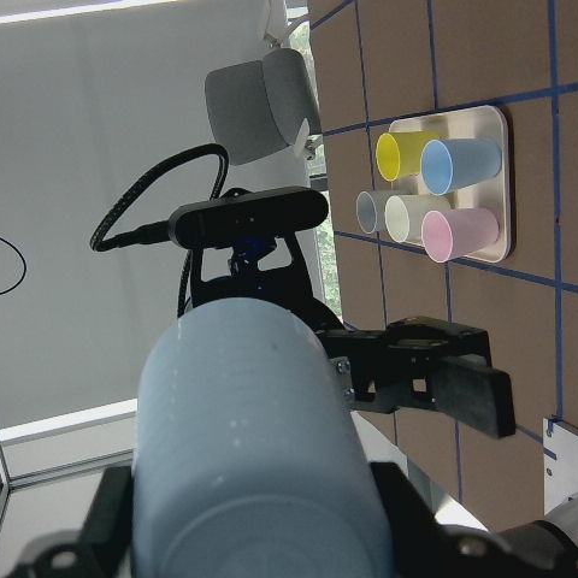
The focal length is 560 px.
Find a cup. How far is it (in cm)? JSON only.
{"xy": [454, 163], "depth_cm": 73.9}
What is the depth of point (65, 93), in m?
2.166
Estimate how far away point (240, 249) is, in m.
0.323
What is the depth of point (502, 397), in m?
0.221
